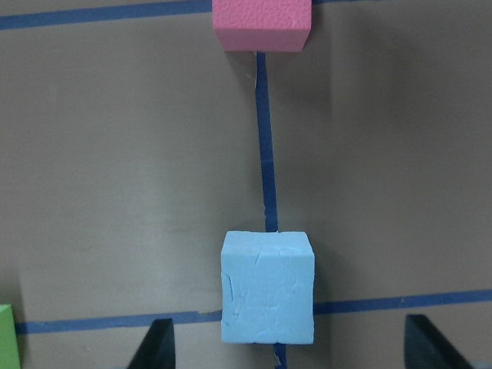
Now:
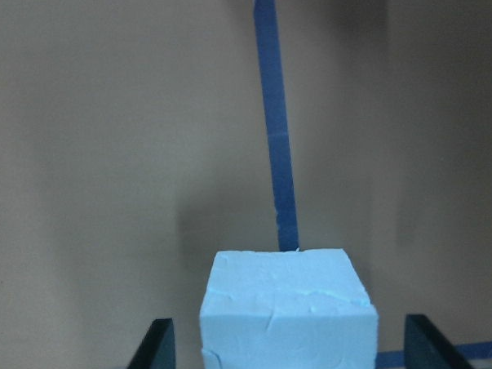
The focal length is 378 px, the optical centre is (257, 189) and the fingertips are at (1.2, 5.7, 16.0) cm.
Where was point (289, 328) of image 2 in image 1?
[268, 263]
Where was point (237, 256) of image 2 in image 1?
[240, 233]
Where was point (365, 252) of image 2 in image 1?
[320, 236]
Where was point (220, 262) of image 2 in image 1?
[230, 235]
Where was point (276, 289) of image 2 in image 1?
[262, 246]
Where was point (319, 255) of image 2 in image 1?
[289, 234]
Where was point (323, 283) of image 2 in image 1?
[288, 244]
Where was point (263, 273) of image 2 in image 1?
[255, 240]
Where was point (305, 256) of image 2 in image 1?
[281, 234]
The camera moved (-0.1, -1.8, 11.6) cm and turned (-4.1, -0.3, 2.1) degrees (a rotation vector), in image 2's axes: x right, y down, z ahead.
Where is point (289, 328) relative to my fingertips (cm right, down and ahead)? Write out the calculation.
In image 1: (268, 263)
Lens distortion: small
Without the rotation = (268, 263) rotated by (4.1, 0.3, -2.1) degrees = (272, 235)
Shift in y = 235 - 328 = -93 px
Pixels from centre = 235 - 189 = 46 px
Depth = (focal length × move down - pixels from centre × move ahead) / shift = (378 × (-1.8) - 46 × 11.6) / (-93) = (-680.4 - 533.6) / (-93) = -1214 / (-93) = 13.1 cm
Right of the camera = (x - centre x) × depth / focal length = (289 - 257) × 13.1 / 378 = 1.1 cm
Down from the camera = (y - centre y) × depth / focal length = (328 - 189) × 13.1 / 378 = 4.8 cm
Offset = (right, down, depth) - fingertips = (1.1, 4.8, 13.1) - (1.2, 5.7, 16.0) = (-0.1, -0.9, -2.9) cm
Would the fingertips close on that exact spot? maybe
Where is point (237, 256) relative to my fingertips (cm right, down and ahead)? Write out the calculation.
In image 1: (240, 233)
Lens distortion: small
Without the rotation = (240, 233) rotated by (4.1, 0.3, -2.1) degrees = (243, 206)
Shift in y = 206 - 256 = -50 px
Pixels from centre = 206 - 189 = 17 px
Depth = (focal length × move down - pixels from centre × move ahead) / shift = (378 × (-1.8) - 17 × 11.6) / (-50) = (-680.4 - 197.2) / (-50) = -877.6 / (-50) = 17.6 cm
Right of the camera = (x - centre x) × depth / focal length = (237 - 257) × 17.6 / 378 = -0.9 cm
Down from the camera = (y - centre y) × depth / focal length = (256 - 189) × 17.6 / 378 = 3.1 cm
Offset = (right, down, depth) - fingertips = (-0.9, 3.1, 17.6) - (1.2, 5.7, 16.0) = (-2.1, -2.6, 1.6) cm
Would the fingertips close on that exact spot? no
